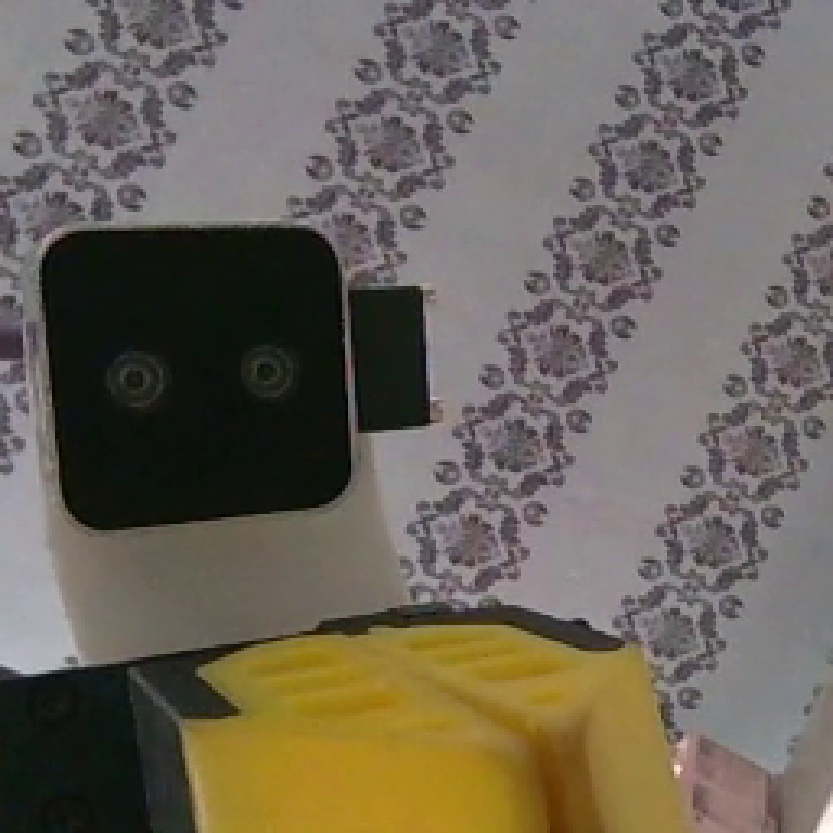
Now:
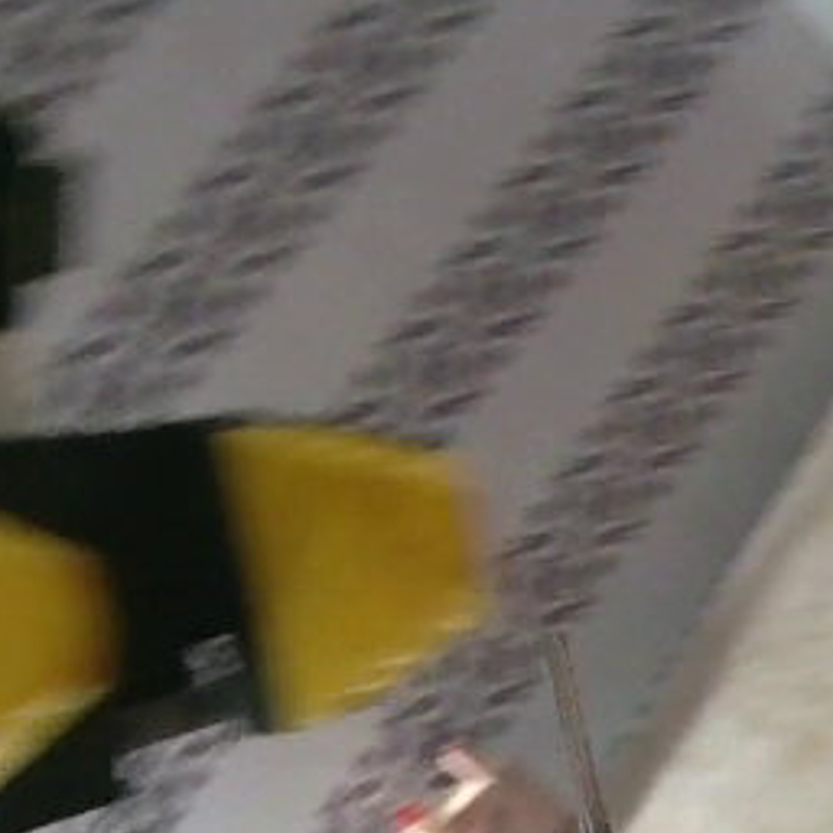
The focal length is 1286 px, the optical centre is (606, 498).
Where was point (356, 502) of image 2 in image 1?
moved
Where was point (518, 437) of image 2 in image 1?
[658, 404]
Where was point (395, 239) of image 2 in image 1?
[495, 228]
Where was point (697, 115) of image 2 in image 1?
[785, 29]
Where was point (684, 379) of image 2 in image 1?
[820, 309]
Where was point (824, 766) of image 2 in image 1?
out of view
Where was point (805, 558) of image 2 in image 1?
out of view
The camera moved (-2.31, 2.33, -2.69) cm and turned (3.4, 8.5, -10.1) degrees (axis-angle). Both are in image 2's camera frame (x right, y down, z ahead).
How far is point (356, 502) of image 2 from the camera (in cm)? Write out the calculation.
Same point in image 1: it moved, so can't triangulate
Estimated depth ≈ 22.3 cm
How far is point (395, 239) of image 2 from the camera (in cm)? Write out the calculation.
Same point in image 1: (495, 228)
Lens distortion: small
With the camera's turn undone = (495, 228) rotated by (-3.4, -8.5, 10.1) degrees = (346, 269)
Parallax in x = 346 − 395 = -49 px
Pixels from centre = 346 − 606 = -260 px
Depth = (focal length × move right − pixels from centre × move ahead) / parallax = (1286 × (-2.31) − (-260) × (-2.69)) / (-49) = (-2970.66 − 699.4) / (-49) = -3670.06 / (-49) = 74.9 cm
